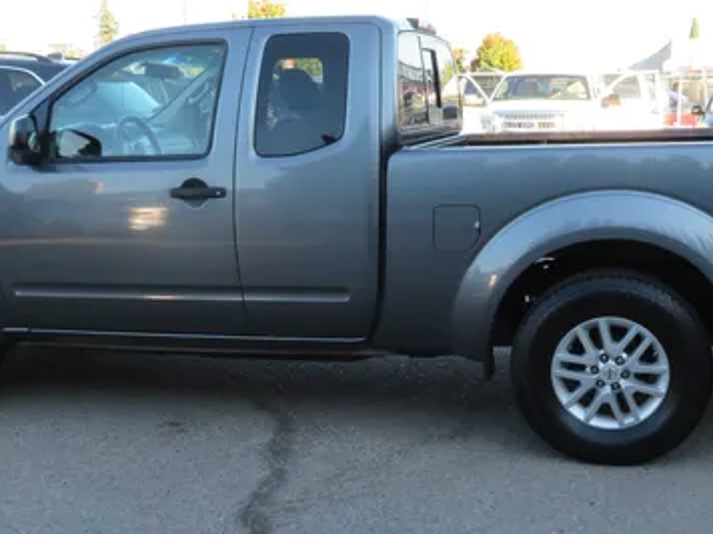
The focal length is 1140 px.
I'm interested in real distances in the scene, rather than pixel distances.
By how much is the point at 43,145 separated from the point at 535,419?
2700 millimetres

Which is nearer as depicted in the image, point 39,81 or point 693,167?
point 693,167

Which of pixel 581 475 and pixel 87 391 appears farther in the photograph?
pixel 87 391

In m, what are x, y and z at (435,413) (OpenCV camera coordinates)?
(0.41, 0.75, 5.81)

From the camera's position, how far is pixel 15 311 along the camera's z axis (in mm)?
5742

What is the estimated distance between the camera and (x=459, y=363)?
6.89 meters

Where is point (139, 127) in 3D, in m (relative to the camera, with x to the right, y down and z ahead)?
(-1.04, -0.67, 5.57)

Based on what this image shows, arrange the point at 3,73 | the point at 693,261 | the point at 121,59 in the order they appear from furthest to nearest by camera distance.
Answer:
the point at 3,73, the point at 121,59, the point at 693,261

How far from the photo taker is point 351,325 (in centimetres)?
526

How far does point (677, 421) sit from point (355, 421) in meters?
1.66

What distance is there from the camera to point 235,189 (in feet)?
17.3

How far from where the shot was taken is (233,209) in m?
5.28

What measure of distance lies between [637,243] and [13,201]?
2.99 m

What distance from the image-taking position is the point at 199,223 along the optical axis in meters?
5.33

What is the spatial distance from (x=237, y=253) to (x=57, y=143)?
1.10 m

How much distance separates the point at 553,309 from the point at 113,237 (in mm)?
2113

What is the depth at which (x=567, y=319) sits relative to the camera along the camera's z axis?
191 inches

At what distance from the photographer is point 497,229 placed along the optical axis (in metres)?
4.94

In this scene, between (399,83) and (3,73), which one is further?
(3,73)

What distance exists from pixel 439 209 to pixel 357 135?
52cm

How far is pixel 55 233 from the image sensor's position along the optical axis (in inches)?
219

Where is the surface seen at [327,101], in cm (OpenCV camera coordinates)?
(-13, -76, 526)

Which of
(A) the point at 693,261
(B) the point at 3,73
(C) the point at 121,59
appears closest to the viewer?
(A) the point at 693,261
